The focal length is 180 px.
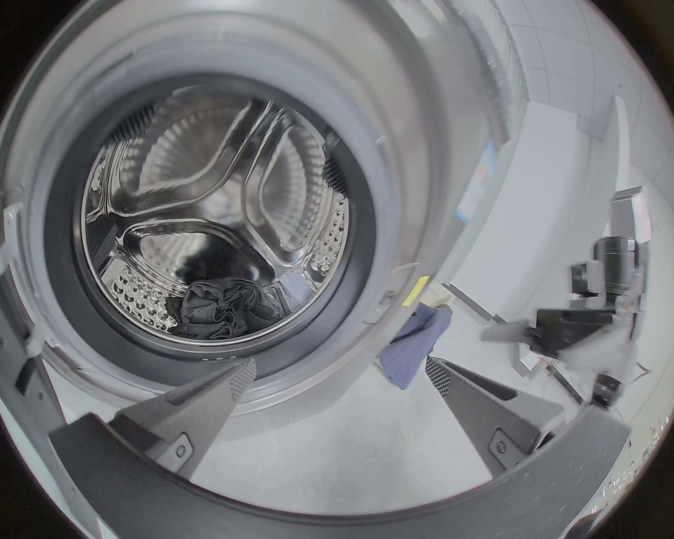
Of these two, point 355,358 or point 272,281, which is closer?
point 355,358

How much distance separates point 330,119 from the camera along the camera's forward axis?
0.087 meters

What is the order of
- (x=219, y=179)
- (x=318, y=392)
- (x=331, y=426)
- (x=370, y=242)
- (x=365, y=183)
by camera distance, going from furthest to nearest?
(x=331, y=426) > (x=318, y=392) > (x=219, y=179) > (x=370, y=242) > (x=365, y=183)

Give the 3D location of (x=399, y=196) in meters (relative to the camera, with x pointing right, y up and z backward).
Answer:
(0.058, 0.069, -0.159)

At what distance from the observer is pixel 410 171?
0.145 m

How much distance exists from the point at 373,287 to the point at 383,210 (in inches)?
3.57

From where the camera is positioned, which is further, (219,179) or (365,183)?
(219,179)

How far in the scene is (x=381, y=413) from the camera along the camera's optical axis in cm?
51.9

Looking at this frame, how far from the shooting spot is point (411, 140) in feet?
0.412

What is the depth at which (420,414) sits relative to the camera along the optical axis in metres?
0.545

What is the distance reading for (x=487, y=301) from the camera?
1.761 m

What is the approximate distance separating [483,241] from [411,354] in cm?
198.5

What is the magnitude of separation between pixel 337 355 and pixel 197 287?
29.0cm

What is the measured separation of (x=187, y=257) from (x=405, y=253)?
46.7 centimetres

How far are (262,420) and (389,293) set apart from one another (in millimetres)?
362

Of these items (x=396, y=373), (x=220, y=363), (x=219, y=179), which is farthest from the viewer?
(x=396, y=373)

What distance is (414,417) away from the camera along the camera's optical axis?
53.0 centimetres

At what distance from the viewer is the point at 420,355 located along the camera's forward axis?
55.4 centimetres

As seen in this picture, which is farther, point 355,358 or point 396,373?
point 396,373

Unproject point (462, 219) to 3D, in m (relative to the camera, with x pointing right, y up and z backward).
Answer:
(0.184, 0.073, -0.229)

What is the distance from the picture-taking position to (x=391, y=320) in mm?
290

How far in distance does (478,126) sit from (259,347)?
1.350 feet

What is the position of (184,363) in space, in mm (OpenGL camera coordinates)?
(-200, -123, -178)
